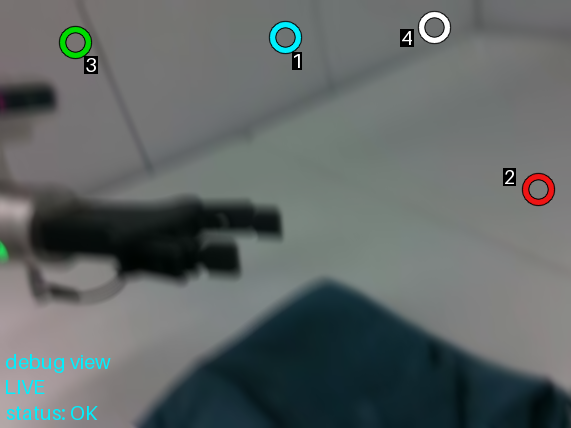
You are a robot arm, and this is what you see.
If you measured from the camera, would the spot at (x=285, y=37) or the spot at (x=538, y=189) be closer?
The spot at (x=538, y=189) is nearer.

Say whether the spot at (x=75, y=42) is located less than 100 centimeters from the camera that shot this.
Yes

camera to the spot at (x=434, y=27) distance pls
113.2 centimeters from the camera.

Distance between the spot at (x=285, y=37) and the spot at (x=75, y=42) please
Looks like 35.5 centimeters.

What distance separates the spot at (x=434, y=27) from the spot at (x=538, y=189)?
~64.3 centimeters

